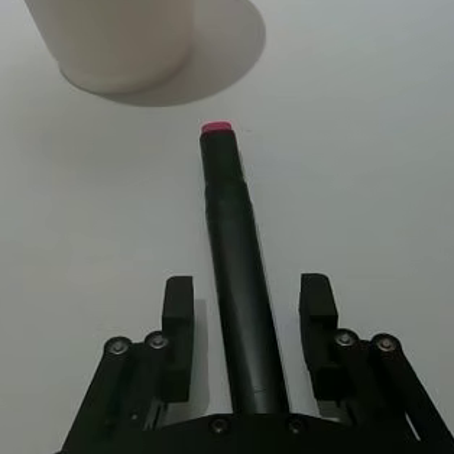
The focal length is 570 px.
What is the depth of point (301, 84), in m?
0.246
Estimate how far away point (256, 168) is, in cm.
21.9
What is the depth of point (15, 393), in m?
0.170
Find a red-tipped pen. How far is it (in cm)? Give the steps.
Pixel: (236, 263)
Opposite edges: (214, 273), (262, 265)
Apparent size = √((262 - 214)² + (273 - 265)²) = 49 px
True size ≈ 1.6 cm
Distance from the camera = focal length × true size / apparent size = 570 × 1.6 / 49 = 18.6 cm
